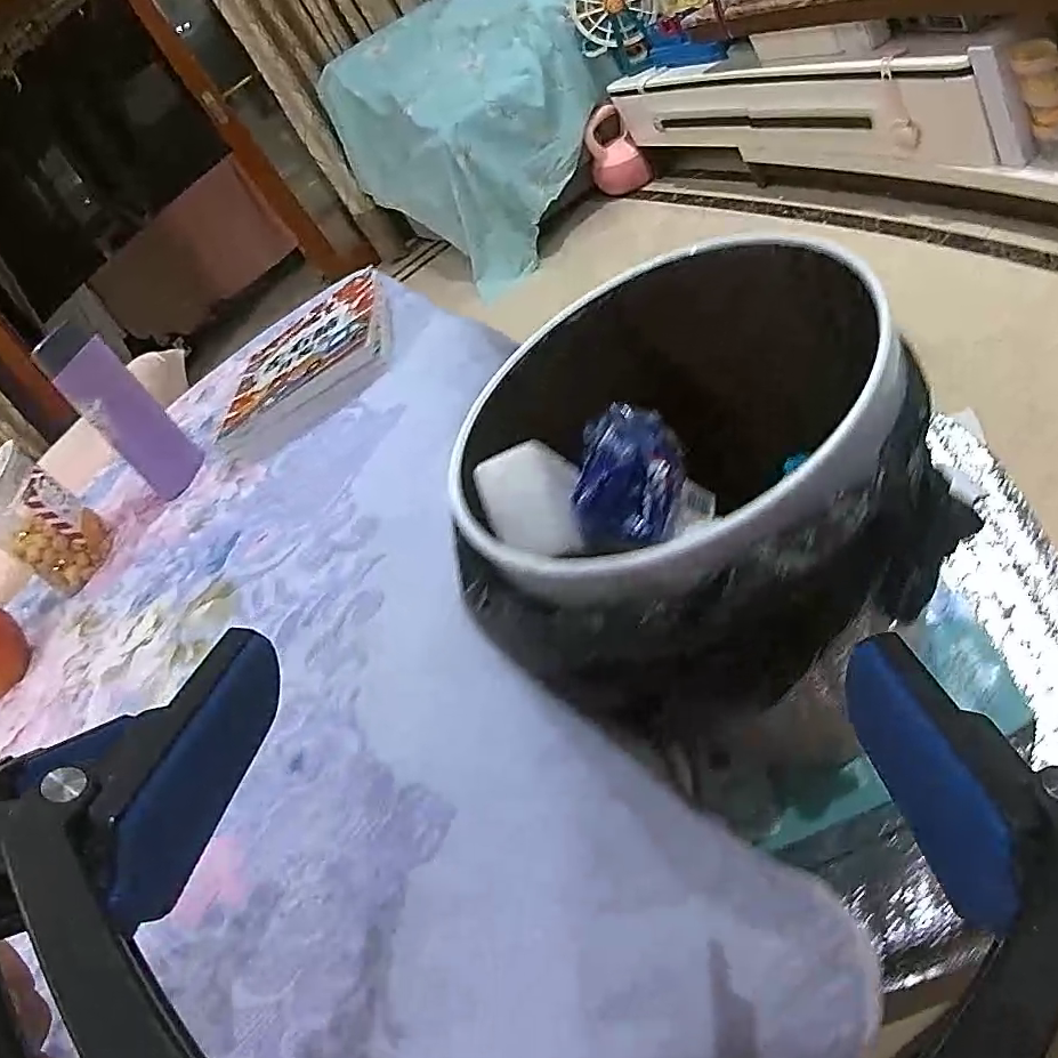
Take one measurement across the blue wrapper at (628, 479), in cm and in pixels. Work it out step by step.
True size ≈ 4.5 cm
Opposite edges: (582, 472), (682, 489)
Size in pixels = √((682 − 582)² + (489 − 472)²) = 101 px
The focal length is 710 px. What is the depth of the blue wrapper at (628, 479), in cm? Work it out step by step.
Distance = focal length × true size ÷ size in pixels = 710 × 4.5 ÷ 101 = 31.6 cm
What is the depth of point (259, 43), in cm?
217.4
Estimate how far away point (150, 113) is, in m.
2.85
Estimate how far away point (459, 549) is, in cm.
28.7
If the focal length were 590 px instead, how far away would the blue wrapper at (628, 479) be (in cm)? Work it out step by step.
Distance = focal length × true size ÷ size in pixels = 590 × 4.5 ÷ 101 = 26.3 cm
